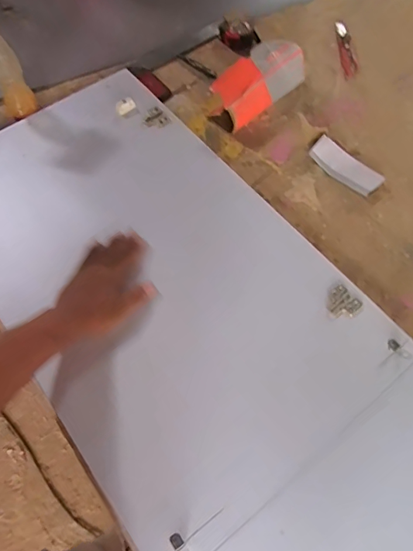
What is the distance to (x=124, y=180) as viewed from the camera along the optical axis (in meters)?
0.812

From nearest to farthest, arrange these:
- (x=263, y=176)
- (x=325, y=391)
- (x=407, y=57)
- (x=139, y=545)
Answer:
1. (x=139, y=545)
2. (x=325, y=391)
3. (x=263, y=176)
4. (x=407, y=57)

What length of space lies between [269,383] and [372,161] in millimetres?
489

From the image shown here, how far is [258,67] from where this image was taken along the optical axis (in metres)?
0.846

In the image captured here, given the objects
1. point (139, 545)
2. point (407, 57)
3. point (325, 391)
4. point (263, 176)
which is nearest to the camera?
point (139, 545)

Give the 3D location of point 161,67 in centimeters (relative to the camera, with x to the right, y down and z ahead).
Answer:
(-10.1, -47.1, 96.7)

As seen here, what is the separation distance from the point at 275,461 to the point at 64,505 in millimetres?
1059

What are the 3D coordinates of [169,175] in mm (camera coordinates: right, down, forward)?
(-71, -191, 814)

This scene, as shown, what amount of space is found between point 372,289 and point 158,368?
373mm

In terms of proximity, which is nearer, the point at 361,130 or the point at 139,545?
the point at 139,545

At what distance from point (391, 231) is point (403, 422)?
332mm

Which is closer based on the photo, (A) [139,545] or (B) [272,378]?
(A) [139,545]

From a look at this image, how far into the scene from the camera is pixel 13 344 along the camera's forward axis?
49.5 cm

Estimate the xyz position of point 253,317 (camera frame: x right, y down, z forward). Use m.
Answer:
(0.072, 0.065, 0.657)

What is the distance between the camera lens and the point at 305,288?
0.675 m

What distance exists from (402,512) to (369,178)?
54.2 cm

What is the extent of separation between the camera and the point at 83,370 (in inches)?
24.00

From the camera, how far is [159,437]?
23.09 inches

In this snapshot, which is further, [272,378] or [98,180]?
[98,180]

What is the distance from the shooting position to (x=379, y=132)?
868 millimetres

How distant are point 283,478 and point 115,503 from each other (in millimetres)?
217

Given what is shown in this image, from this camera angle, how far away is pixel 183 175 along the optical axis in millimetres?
808

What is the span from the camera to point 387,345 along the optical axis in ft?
2.068
